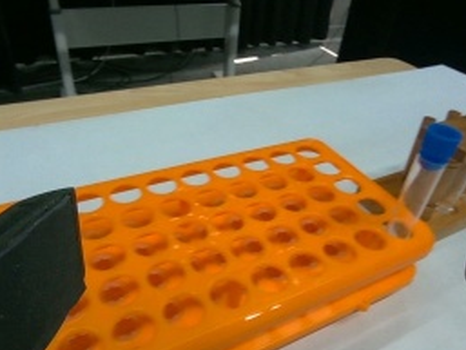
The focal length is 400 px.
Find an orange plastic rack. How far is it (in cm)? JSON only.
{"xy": [242, 249], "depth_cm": 21.1}
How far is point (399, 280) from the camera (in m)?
0.23
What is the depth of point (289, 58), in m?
2.39
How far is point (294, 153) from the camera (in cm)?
28.7
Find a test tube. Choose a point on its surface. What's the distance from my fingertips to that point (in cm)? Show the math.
Where the fingertips would meet: pixel (271, 215), depth ≈ 11.4 cm
Test tube: pixel (441, 140), depth ≈ 18.2 cm
Ahead = object depth - fingertip depth = 18.2 - 11.4 = 6.8 cm
Right of the fingertips ≈ 8.5 cm
Down from the fingertips ≈ -3.0 cm
Straight-line distance = √(ahead² + right² + down²) = √(6.8² + 8.5² + (-3.0)²) = 11.3 cm
